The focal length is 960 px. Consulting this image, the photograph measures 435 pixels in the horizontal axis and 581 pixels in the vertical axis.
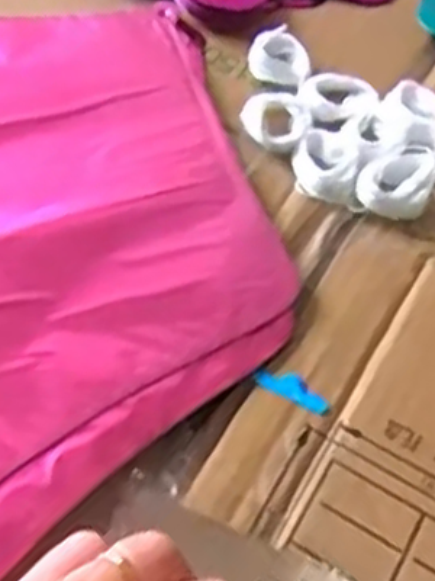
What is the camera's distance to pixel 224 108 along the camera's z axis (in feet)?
1.335

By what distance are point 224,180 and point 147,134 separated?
0.125ft

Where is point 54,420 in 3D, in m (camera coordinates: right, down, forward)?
(-0.054, 0.042, 0.319)

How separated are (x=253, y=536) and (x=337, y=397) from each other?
0.056 metres

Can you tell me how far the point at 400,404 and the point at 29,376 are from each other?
127 millimetres

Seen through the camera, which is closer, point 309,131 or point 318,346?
point 318,346

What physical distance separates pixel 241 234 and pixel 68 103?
92mm

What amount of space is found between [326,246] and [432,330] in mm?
50

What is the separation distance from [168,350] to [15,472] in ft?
0.219

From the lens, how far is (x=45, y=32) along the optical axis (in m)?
0.419

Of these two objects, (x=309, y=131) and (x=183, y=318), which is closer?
(x=183, y=318)

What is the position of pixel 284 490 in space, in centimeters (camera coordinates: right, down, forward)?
(2.1, 6.4, 32.3)

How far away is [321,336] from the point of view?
35.0cm

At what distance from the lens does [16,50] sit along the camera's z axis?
40.8 centimetres

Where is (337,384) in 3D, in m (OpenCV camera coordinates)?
(0.041, 0.032, 0.342)

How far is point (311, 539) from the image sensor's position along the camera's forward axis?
1.032 ft

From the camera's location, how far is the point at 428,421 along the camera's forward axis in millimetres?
337

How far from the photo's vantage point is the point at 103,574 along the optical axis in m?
0.267

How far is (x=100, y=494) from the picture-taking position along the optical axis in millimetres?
313

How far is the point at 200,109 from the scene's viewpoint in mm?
393
